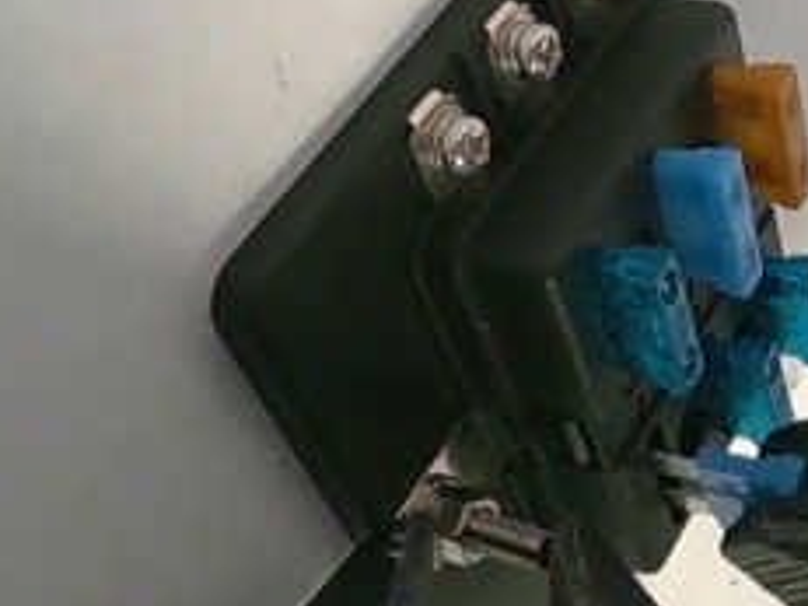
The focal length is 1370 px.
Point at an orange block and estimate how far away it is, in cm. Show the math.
Position in the image: (757, 96)
Edges: (751, 63), (773, 202)
Span in pixels = sqrt((773 - 751)**2 + (202 - 63)**2) = 141 px
Physical span ~ 1.6 cm
Distance from the camera = focal length * physical span / span in pixels = 1370 * 1.6 / 141 = 15.5 cm
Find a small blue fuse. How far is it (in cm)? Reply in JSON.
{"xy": [641, 281], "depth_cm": 13.8}
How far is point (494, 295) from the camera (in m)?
0.137
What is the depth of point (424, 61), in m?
0.140
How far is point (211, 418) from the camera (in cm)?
13.4
